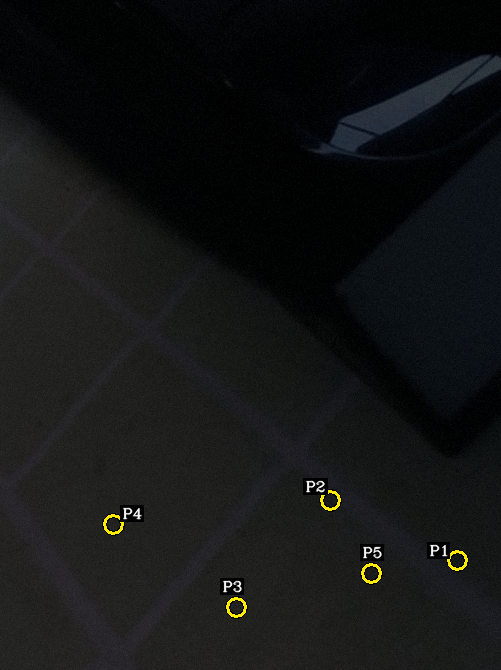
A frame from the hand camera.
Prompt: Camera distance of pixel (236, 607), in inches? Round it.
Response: 5

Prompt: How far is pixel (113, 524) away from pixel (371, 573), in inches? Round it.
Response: 2

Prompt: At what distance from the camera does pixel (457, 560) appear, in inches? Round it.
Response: 5

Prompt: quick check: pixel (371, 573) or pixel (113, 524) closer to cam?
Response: pixel (371, 573)

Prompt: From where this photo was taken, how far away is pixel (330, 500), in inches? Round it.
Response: 5

